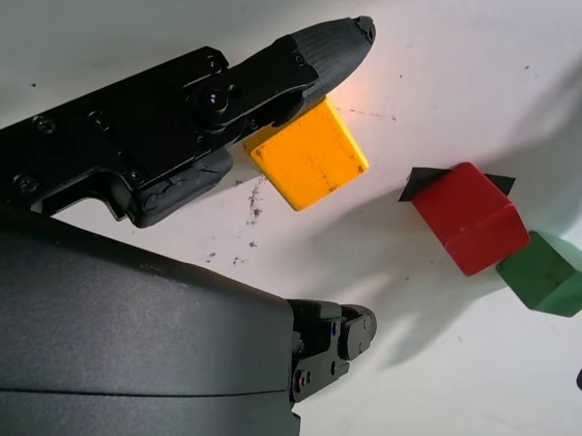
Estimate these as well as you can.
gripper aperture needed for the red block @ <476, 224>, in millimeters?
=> The red block @ <476, 224>: about 45 mm.
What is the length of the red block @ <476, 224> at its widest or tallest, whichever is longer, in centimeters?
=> Approximately 6.4 cm.
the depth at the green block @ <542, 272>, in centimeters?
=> 30.7 cm.
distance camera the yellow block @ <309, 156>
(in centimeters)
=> I'd estimate 20.1 cm.
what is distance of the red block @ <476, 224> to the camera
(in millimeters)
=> Looks like 242 mm.
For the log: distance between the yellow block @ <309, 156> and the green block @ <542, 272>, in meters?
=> They're about 0.231 m apart.
